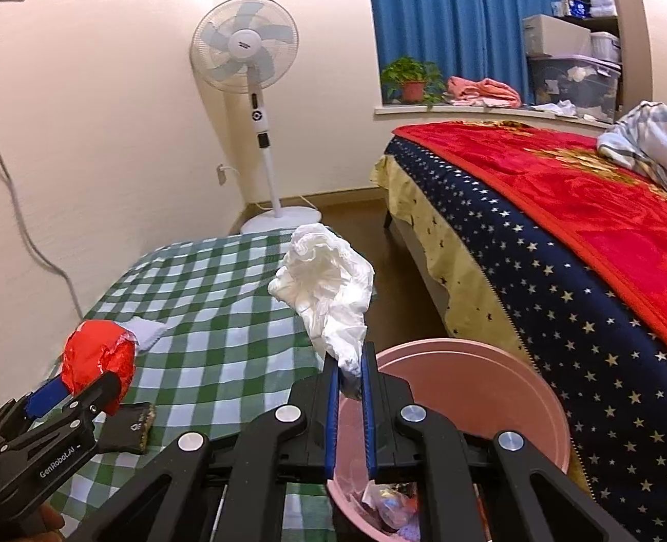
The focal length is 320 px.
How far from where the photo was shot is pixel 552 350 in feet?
0.848

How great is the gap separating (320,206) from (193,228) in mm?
781

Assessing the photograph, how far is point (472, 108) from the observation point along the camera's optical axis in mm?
1397

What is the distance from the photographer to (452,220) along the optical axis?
51.2cm

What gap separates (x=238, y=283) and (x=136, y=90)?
2.193 feet

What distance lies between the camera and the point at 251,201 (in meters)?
1.648

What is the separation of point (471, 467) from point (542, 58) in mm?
2582

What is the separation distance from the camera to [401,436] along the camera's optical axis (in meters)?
0.073

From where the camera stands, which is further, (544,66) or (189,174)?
(544,66)

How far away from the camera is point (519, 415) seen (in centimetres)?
29.0

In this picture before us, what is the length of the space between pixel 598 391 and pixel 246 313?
1.387 ft

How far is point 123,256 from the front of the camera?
62.7 cm

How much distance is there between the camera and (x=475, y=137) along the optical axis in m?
0.704

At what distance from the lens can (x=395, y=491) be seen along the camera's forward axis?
0.368 m

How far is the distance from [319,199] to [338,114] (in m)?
0.460

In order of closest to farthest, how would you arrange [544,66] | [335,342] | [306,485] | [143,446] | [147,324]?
[335,342], [306,485], [143,446], [147,324], [544,66]

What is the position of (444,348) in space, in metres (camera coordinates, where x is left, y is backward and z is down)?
(-0.132, -0.353, 0.092)

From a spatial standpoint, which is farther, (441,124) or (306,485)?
(441,124)

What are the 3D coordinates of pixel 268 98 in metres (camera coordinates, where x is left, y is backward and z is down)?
(0.325, -1.356, -0.840)

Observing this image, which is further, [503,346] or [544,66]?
[544,66]

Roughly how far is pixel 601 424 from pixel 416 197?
2.159 ft

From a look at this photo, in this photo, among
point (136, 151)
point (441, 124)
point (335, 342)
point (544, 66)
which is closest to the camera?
point (335, 342)

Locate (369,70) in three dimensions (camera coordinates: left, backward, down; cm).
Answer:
(-16.5, -132.2, -98.9)
